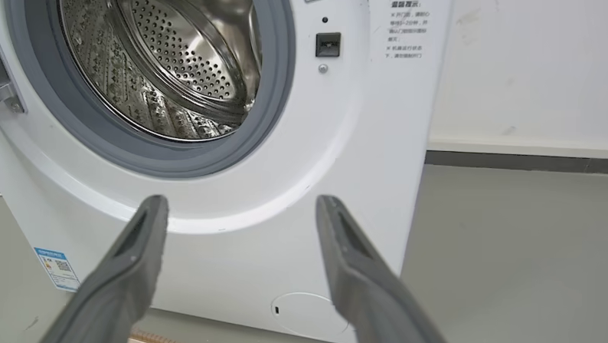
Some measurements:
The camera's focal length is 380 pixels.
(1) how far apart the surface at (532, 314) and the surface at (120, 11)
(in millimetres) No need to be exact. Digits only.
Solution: 950
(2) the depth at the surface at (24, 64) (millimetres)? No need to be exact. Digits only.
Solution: 417
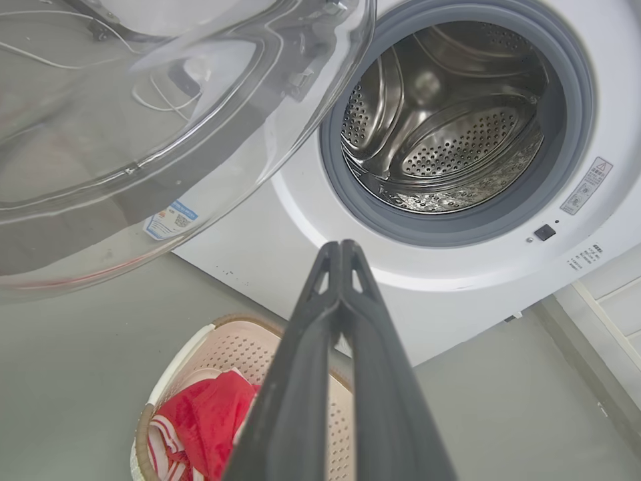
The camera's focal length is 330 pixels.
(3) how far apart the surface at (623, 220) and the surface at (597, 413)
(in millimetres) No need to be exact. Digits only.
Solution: 1407
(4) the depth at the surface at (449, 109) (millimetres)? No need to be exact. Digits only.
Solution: 742
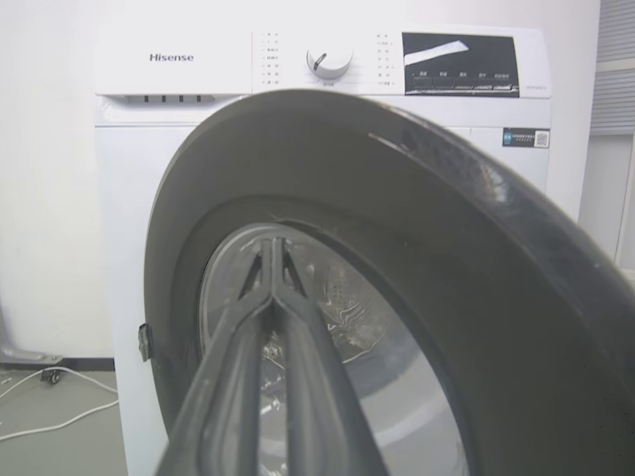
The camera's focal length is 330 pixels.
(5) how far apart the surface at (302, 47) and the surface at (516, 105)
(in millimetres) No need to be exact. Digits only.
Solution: 290
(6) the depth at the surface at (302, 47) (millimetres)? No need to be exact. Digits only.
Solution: 402
